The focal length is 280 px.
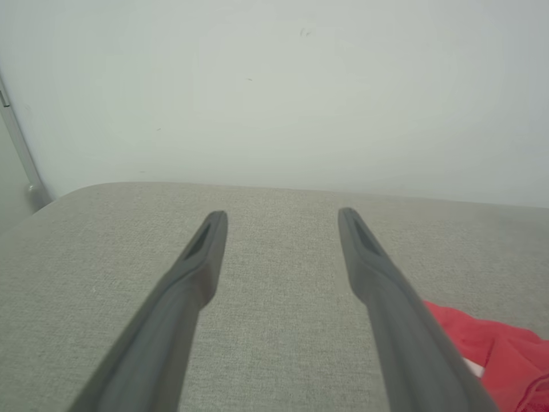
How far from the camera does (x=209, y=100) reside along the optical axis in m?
0.621

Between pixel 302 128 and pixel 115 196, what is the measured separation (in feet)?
1.281

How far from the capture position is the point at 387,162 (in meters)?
0.645

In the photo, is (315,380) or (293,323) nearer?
(315,380)

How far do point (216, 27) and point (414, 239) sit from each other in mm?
532

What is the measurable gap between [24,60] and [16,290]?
592 millimetres

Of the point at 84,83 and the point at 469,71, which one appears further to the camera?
the point at 84,83

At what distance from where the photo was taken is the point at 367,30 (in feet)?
1.701

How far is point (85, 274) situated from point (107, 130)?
49.3 centimetres

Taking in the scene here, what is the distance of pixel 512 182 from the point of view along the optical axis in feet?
2.090

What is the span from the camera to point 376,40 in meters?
0.525

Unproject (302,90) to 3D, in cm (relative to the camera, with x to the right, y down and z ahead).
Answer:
(6.0, -24.8, 58.7)

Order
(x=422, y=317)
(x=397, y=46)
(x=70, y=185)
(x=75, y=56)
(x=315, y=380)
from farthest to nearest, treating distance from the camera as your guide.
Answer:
(x=70, y=185) > (x=75, y=56) > (x=397, y=46) > (x=315, y=380) > (x=422, y=317)

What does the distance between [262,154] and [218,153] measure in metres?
0.108

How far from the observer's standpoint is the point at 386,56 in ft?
1.760

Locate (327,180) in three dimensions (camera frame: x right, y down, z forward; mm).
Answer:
(130, -64, 684)

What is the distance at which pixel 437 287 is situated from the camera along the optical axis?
0.292 m

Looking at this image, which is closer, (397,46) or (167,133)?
(397,46)

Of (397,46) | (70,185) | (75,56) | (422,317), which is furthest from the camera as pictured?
(70,185)

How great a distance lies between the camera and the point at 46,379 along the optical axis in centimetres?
22.0

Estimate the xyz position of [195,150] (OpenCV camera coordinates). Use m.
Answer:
(-0.188, -0.134, 0.687)

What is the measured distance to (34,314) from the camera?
0.270 m

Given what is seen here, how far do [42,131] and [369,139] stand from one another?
2.599 ft
